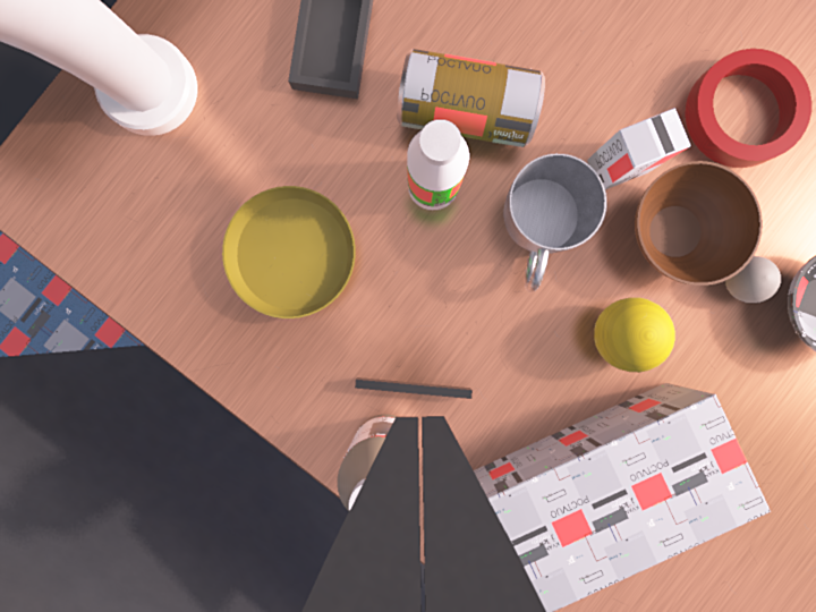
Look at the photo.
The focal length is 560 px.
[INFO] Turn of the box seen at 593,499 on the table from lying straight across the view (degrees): 24
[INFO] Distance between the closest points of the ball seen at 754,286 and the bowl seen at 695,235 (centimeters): 1.0
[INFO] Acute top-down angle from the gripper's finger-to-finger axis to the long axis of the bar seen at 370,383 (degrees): 6
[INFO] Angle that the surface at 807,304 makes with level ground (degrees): 0
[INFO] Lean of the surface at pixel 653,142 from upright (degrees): 90
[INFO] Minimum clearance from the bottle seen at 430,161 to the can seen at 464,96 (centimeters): 1.6
